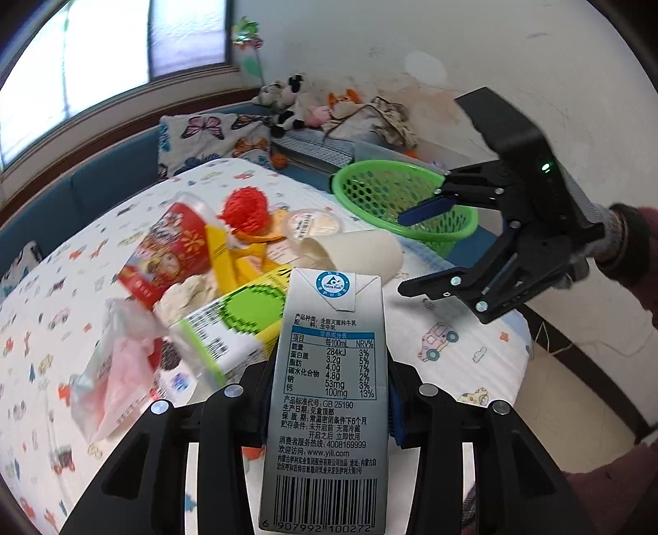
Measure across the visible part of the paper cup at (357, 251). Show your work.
Real size: about 12.5 cm
Endpoints: (288, 239), (402, 260)
Size in pixels = sqrt((402 - 288)^2 + (260 - 239)^2) = 116 px
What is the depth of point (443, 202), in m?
0.204
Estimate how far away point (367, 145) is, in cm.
81.4
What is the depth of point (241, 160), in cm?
51.8
